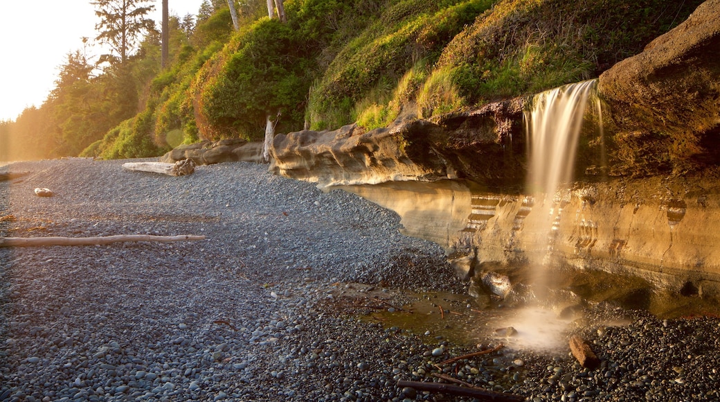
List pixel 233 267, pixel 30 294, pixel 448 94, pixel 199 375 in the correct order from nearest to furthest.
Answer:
pixel 199 375
pixel 30 294
pixel 233 267
pixel 448 94

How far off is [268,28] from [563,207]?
49.8 feet

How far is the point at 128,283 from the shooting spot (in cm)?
643

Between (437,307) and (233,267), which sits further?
(233,267)

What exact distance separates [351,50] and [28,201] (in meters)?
11.1

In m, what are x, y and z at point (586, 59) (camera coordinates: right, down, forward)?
(4.21, -2.62, 8.26)

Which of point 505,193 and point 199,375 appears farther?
point 505,193

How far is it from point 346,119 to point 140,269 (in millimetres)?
8487

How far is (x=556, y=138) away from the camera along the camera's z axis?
6918mm

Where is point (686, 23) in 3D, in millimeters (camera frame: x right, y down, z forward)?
(3818, -2077, 5191)

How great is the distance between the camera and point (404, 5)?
1524 cm

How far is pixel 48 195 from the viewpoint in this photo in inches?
549

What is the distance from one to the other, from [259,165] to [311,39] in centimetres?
604

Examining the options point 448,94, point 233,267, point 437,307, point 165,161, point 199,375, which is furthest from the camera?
point 165,161

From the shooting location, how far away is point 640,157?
6.24m

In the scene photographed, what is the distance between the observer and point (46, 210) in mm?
10812

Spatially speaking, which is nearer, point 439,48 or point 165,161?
point 439,48

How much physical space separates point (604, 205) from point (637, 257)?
970mm

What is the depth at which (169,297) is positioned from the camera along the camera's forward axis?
250 inches

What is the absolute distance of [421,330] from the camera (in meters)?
5.91

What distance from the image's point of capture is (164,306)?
238 inches

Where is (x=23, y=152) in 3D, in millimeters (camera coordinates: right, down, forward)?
(-31595, -4588, 41719)

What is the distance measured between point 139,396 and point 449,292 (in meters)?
4.85
